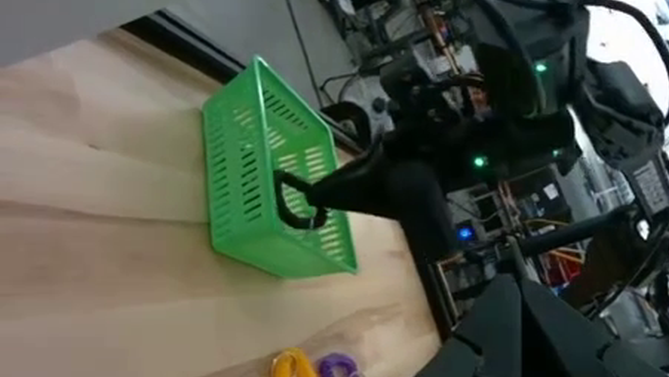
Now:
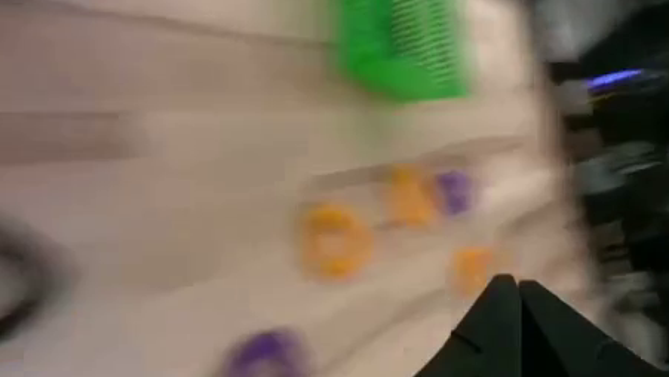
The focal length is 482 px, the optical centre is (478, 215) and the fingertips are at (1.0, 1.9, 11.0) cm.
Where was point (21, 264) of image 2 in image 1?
out of view
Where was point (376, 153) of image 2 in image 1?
[256, 341]
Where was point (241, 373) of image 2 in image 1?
out of view
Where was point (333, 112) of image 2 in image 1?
[211, 298]
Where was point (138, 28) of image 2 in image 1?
out of view
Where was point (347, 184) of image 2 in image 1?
out of view
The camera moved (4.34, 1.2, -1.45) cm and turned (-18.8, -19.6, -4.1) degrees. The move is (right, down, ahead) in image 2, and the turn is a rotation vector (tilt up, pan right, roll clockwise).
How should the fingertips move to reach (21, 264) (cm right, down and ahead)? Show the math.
In image 1: out of view, so can't triangulate
Depth by eye ~ 17.1 cm
Right of the camera ~ -16.5 cm
Down from the camera ~ 1.8 cm
Offset = (right, down, depth) - fingertips = (-16.5, 1.8, 17.1) - (1.0, 1.9, 11.0) = (-17.5, -0.1, 6.1) cm
If I closed now, would that point be between the fingertips? no
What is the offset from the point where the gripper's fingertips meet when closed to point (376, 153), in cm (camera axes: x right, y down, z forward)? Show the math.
In image 1: (256, 341)
Lens distortion: small
Corrected for the turn = (256, 341) rotated by (18.8, 19.6, 4.1) degrees = (437, 166)
Parallax in x = 437 - 376 = 61 px
Pixels from centre = 437 - 478 = -41 px
Depth = (focal length * move right - pixels from centre * move ahead) / parallax = (482 * 4.34 - (-41) * (-1.45)) / 61 = (2091.88 - 59.45) / 61 = 2032.43 / 61 = 33.3 cm
Right of the camera = (x - centre x) * depth / focal length = (376 - 478) * 33.3 / 482 = -7.0 cm
Down from the camera = (y - centre y) * depth / focal length = (153 - 215) * 33.3 / 482 = -4.3 cm
Offset = (right, down, depth) - fingertips = (-7.0, -4.3, 33.3) - (1.0, 1.9, 11.0) = (-8.0, -6.2, 22.3) cm
If I closed now, would that point be between the fingertips? no
